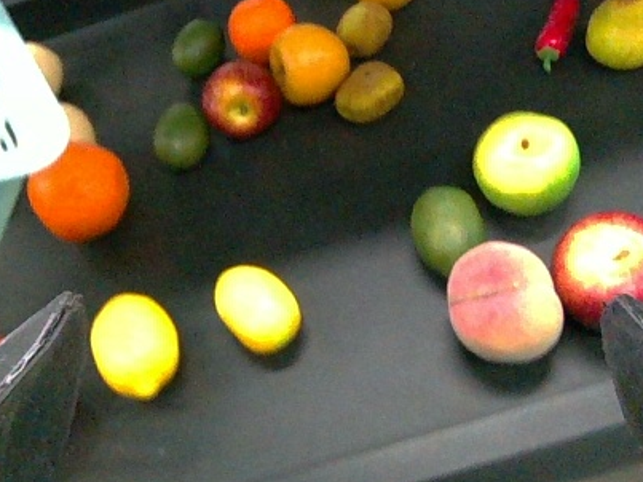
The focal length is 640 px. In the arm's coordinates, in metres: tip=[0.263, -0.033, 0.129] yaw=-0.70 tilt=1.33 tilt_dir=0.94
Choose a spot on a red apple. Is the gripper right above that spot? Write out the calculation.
Red apple: at (616, 264)
Going straight down, the gripper lands: below the picture
Gap right in the picture ~ 0.138 m
Gap up in the picture ~ 0.203 m
Picture right, in the arm's axes = (cos(yaw), sin(yaw)) = (cos(-0.70), sin(-0.70)) = (0.765, -0.644)
Picture up, in the arm's axes = (-sin(yaw), cos(yaw)) = (0.644, 0.765)
Move = gap right * picture right + gap up * picture up = 0.138 * (0.765, -0.644) + 0.203 * (0.644, 0.765) = (0.236, 0.066) m
Goal = tip + move = (0.263, -0.033) + (0.236, 0.066) = (0.499, 0.033) m
Distance to move = sqrt(0.236**2 + 0.066**2) = 0.245 m
Lined up (within 0.02 m)? 0.245 >= 0.02, so no
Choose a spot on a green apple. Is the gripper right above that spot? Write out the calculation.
Green apple: at (524, 161)
Going straight down, the gripper lands: below the picture
Gap right in the picture ~ 0.103 m
Gap up in the picture ~ 0.304 m
Picture right, in the arm's axes = (cos(yaw), sin(yaw)) = (cos(-0.70), sin(-0.70)) = (0.765, -0.644)
Picture up, in the arm's axes = (-sin(yaw), cos(yaw)) = (0.644, 0.765)
Move = gap right * picture right + gap up * picture up = 0.103 * (0.765, -0.644) + 0.304 * (0.644, 0.765) = (0.275, 0.166) m
Goal = tip + move = (0.263, -0.033) + (0.275, 0.166) = (0.538, 0.133) m
Distance to move = sqrt(0.275**2 + 0.166**2) = 0.321 m
Lined up (within 0.02 m)? 0.321 >= 0.02, so no
